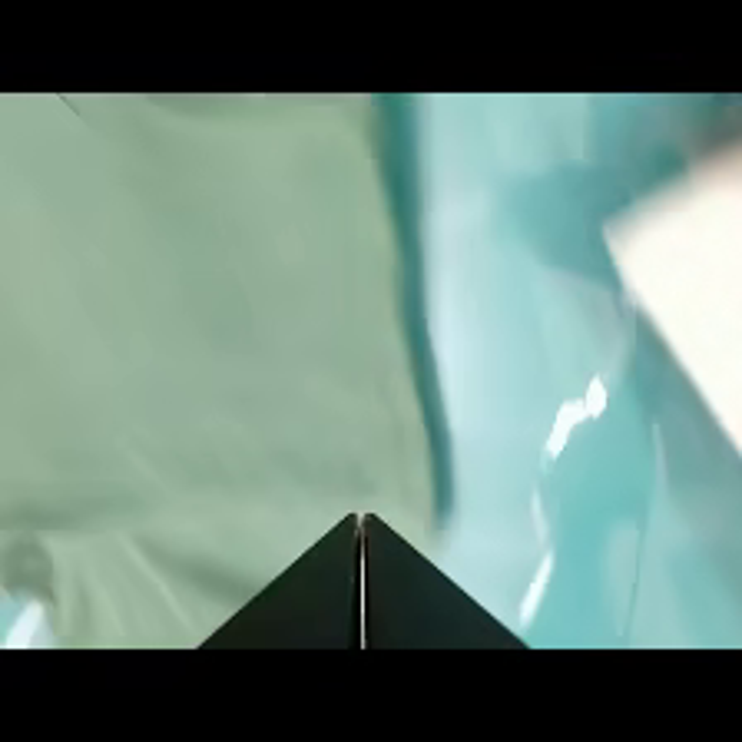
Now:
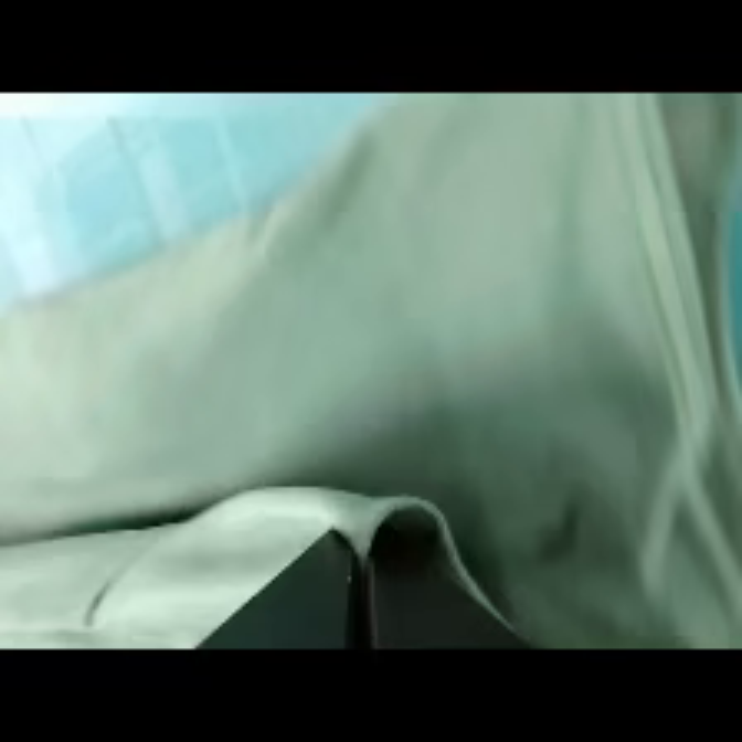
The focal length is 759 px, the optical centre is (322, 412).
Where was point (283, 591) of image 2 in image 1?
on the gripper
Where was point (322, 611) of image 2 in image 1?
on the gripper
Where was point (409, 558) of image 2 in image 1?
on the gripper
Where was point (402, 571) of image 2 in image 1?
on the gripper
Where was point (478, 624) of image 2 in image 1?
on the gripper
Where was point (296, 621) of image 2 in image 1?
on the gripper
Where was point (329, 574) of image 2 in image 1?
on the gripper
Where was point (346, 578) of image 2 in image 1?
on the gripper
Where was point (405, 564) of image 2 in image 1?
on the gripper
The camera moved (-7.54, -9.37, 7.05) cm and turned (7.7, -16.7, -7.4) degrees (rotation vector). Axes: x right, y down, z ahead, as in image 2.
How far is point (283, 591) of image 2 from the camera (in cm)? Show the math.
In image 1: it moves with the camera, so can't triangulate
Depth by eye ≈ 12.5 cm
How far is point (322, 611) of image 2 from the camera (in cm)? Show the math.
In image 1: it moves with the camera, so can't triangulate
Depth by eye ≈ 11.9 cm
